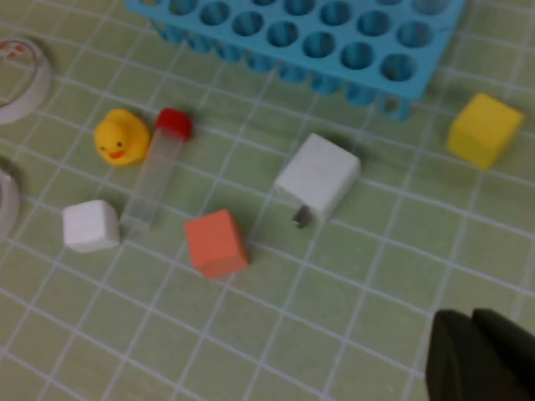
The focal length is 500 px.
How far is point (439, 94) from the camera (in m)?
0.443
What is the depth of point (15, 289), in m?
0.437
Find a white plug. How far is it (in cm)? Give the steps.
Location: (322, 171)
Opposite edges: (289, 163), (339, 201)
Apparent size = √((339 − 289)² + (201 − 163)²) = 63 px
Physical size ≈ 5.0 cm
Depth = focal length × physical size / apparent size = 500 × 5.0 / 63 = 39.7 cm
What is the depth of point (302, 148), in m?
0.408
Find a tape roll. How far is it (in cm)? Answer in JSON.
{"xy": [32, 98], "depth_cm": 50.8}
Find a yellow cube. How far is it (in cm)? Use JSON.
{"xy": [481, 133], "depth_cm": 37.9}
